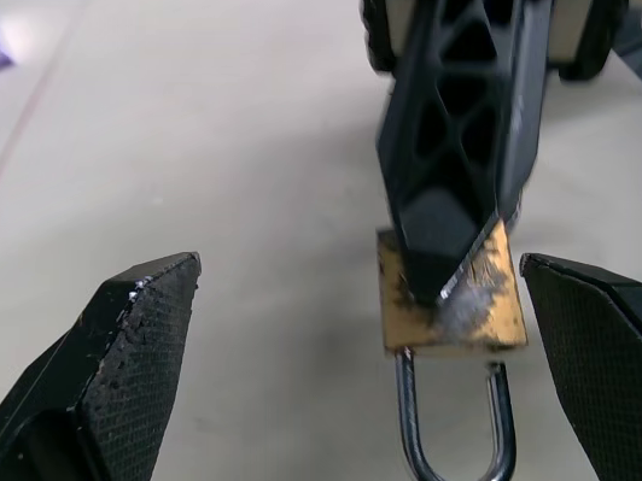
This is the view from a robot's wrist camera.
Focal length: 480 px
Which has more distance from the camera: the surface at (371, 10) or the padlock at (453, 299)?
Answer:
The surface at (371, 10), by depth.
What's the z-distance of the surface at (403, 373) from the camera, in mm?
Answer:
The camera is 96 mm from the surface at (403, 373).
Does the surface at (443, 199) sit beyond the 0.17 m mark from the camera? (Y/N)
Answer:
N
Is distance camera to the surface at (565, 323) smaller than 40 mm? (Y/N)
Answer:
N
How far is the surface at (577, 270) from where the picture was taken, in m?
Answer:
Estimated at 0.082 m.
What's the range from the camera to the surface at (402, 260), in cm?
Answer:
9.2 cm.
